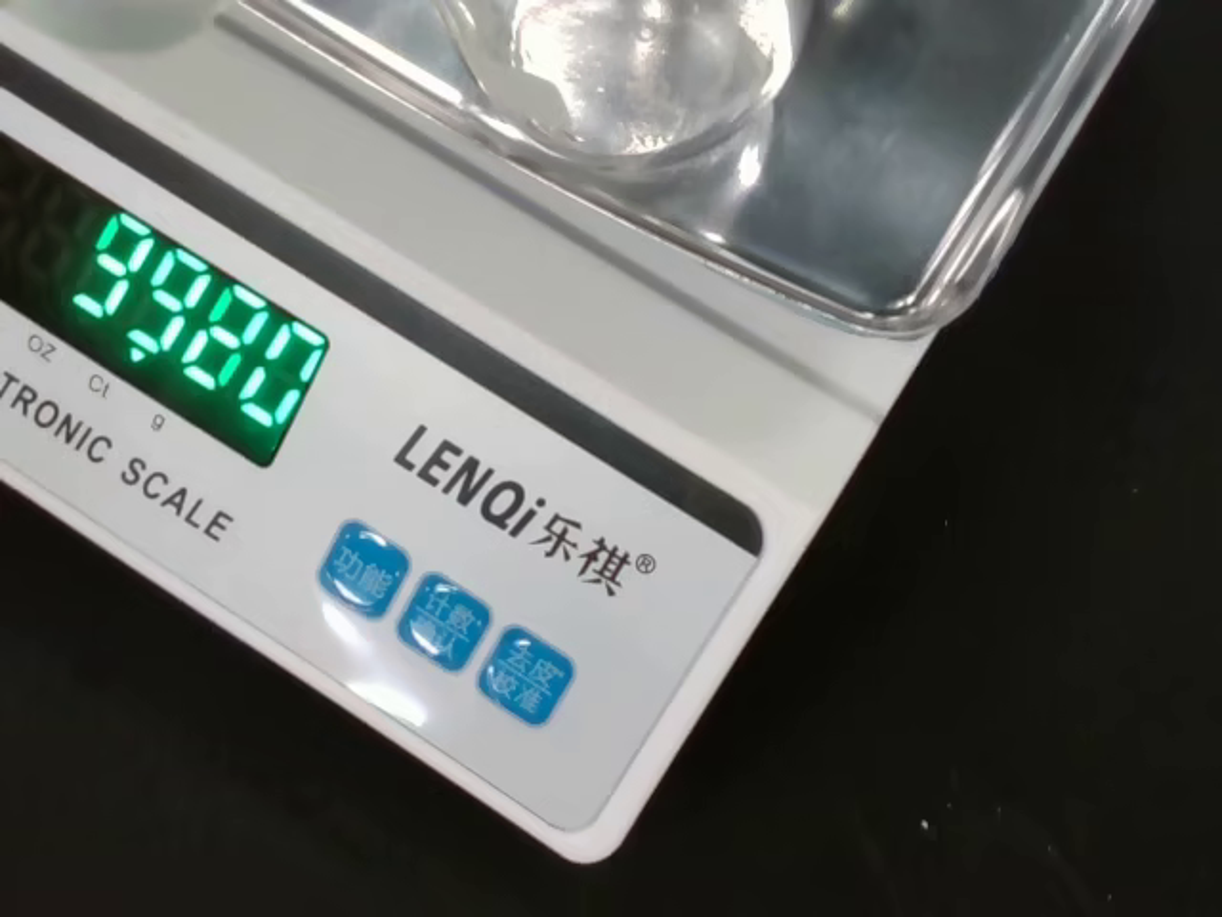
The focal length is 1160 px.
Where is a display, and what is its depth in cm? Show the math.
Location: (128, 297)
Edges: (96, 361), (172, 241)
Size in the image = sqrt((172 - 96)^2 + (361 - 241)^2) = 142 px
Actual size: about 2.5 cm
Distance from the camera = focal length * actual size / size in the image = 1160 * 2.5 / 142 = 20.4 cm
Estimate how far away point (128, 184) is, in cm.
19.6
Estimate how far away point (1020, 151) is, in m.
0.174
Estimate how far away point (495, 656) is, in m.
0.192
